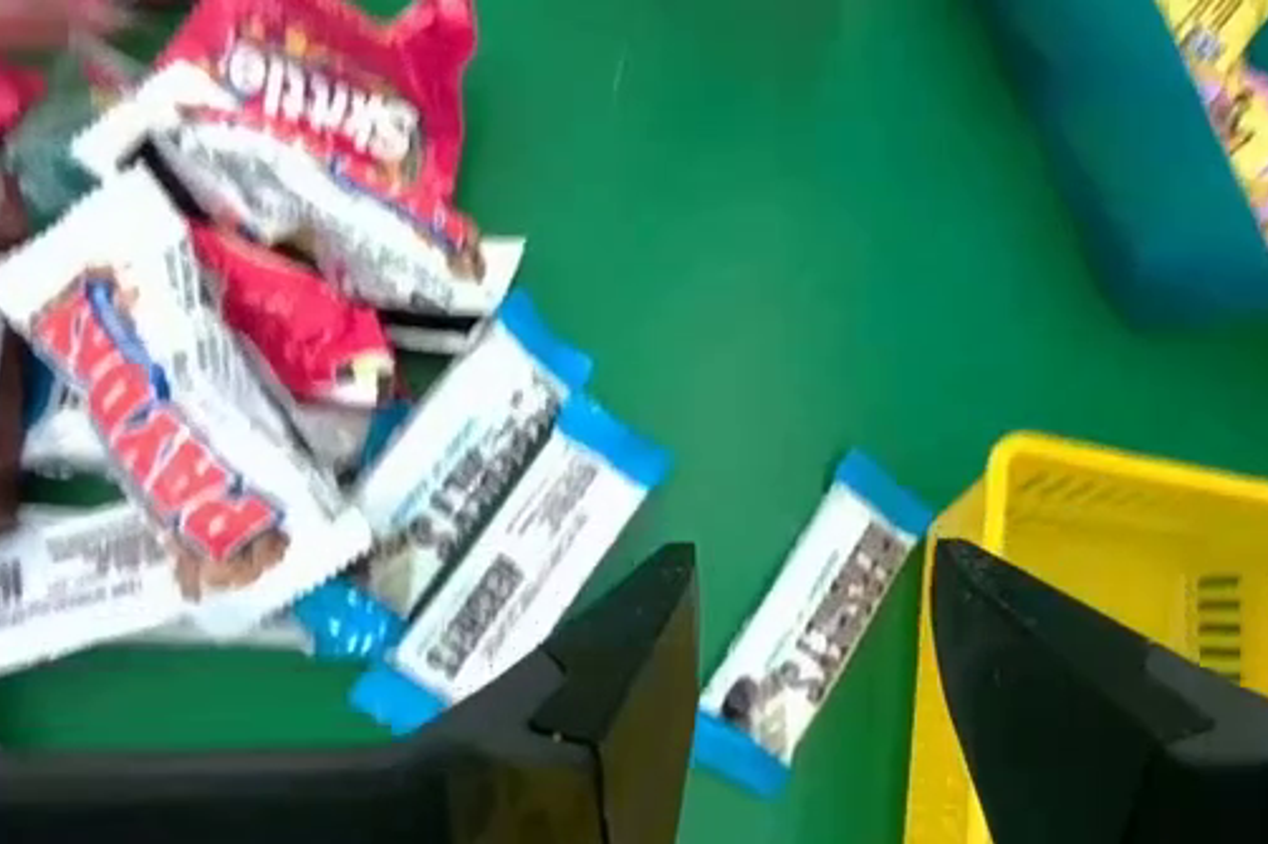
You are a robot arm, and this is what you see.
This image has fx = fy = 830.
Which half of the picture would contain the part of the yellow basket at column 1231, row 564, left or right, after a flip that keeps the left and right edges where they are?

Right

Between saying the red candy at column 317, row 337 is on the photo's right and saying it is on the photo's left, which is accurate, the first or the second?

The second

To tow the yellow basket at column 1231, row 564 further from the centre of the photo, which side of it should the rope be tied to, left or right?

Right

